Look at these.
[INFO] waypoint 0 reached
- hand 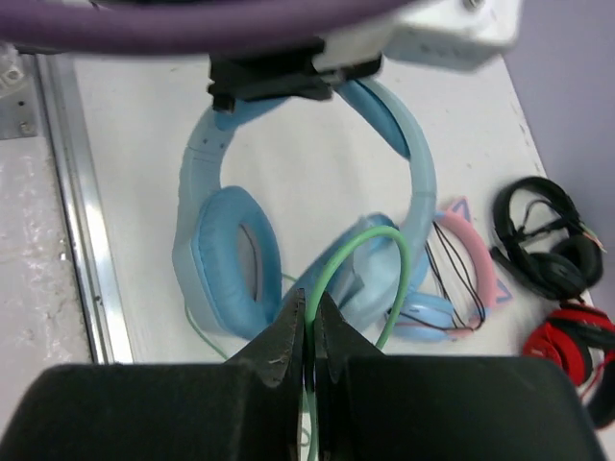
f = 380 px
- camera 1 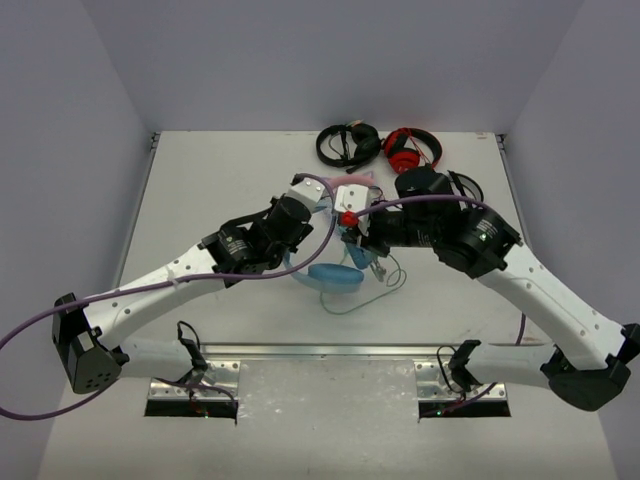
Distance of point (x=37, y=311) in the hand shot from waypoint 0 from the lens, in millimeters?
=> 391 mm
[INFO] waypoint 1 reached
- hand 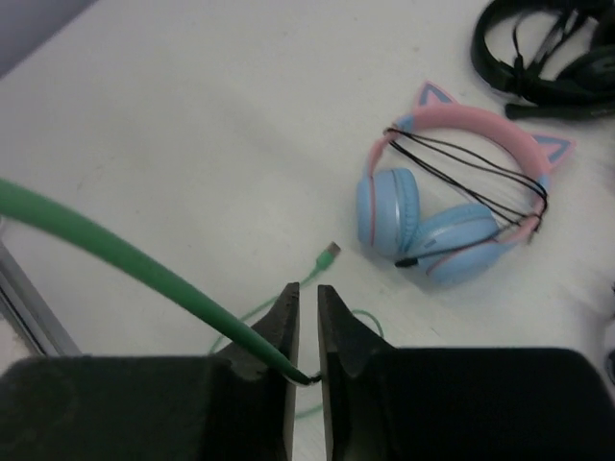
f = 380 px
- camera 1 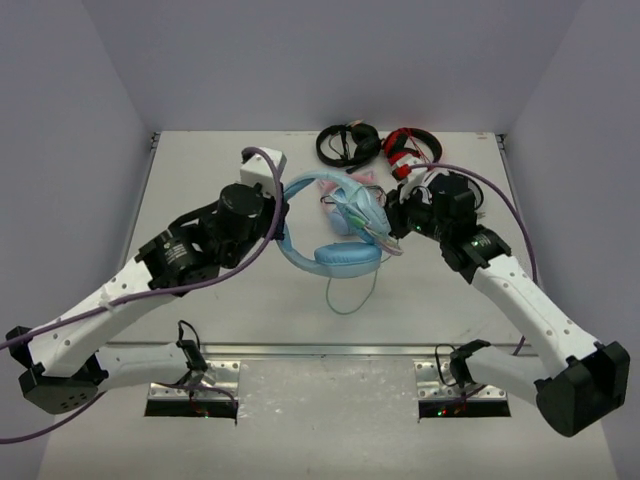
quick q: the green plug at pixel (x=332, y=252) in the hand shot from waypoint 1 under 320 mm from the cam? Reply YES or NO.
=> NO
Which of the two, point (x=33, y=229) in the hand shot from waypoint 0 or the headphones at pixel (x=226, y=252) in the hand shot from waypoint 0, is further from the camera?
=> Point (x=33, y=229) in the hand shot from waypoint 0
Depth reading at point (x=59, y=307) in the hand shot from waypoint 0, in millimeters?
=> 397 mm
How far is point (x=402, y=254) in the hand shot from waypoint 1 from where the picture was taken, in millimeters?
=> 348 mm
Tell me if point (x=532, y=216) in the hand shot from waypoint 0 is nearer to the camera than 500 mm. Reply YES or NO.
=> NO
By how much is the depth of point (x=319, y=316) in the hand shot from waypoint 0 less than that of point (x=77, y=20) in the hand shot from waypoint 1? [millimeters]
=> 484 mm
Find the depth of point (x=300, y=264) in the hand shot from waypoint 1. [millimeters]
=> 406 mm
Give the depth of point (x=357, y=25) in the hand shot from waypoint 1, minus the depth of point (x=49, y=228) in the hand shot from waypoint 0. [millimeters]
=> 97 mm
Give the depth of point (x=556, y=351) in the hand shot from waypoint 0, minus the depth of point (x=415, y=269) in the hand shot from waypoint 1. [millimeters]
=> 119 mm
